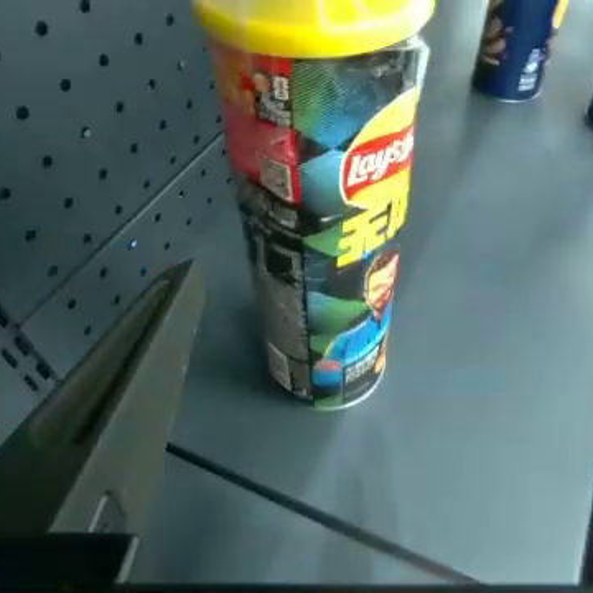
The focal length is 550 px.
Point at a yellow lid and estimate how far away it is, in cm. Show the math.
Location: (277, 27)
Endpoints: (206, 28), (419, 28)
Size in pixels = 419 − 206 = 213 px
Physical size ≈ 5.8 cm
Depth = focal length × physical size / size in pixels = 550 × 5.8 / 213 = 15.0 cm
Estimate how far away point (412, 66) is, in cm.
16.9
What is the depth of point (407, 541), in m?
0.263
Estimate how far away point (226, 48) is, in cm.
15.2
